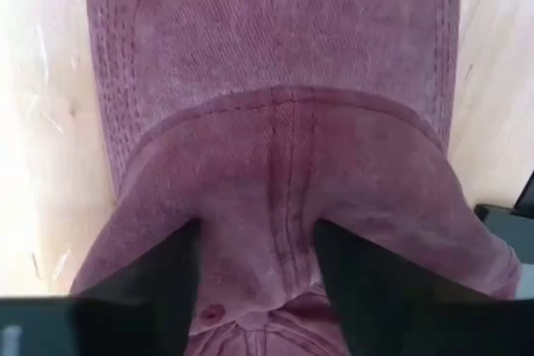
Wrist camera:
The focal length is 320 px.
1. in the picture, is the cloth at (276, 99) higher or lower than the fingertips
Higher
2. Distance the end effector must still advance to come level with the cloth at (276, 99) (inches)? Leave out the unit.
1.2
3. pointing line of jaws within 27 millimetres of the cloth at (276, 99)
No
